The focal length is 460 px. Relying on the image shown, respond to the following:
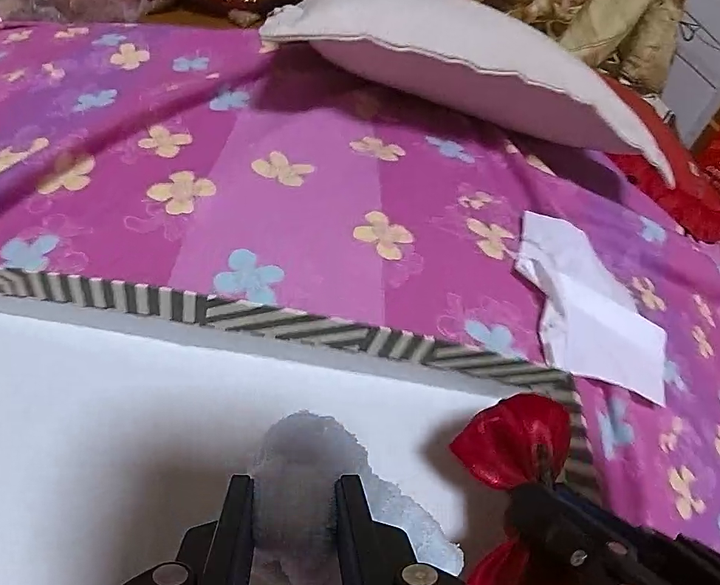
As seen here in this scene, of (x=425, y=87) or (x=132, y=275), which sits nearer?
(x=132, y=275)

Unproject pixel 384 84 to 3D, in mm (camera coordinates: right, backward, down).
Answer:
(28, -407, -201)

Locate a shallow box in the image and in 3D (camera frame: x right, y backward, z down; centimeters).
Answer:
(341, 332), at (-0.8, -19.2, 1.7)

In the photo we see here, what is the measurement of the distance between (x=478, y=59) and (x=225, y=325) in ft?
0.959

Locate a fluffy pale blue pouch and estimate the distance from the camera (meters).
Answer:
(305, 459), 0.115 meters

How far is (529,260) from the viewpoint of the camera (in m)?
0.304

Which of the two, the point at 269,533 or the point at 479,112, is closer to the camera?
the point at 269,533

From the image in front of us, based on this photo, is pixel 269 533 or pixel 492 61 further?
pixel 492 61

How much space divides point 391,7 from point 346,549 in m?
0.379

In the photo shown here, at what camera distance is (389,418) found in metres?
0.206

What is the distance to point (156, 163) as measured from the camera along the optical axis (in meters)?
0.275

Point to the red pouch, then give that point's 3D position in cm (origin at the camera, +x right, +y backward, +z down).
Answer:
(511,442), at (6.1, -16.4, 5.6)

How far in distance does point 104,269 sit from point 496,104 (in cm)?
35.0

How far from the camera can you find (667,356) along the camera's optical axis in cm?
33.4

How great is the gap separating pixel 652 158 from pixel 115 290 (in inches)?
18.78

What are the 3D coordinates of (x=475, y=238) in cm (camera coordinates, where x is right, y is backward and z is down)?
(8.4, -32.5, -4.1)

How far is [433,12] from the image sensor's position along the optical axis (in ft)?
1.100

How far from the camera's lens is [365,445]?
0.194 m

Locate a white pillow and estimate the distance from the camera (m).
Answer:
(445, 53), 0.316 m

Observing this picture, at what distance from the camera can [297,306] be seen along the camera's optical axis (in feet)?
0.772

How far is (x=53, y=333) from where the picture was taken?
0.579 feet
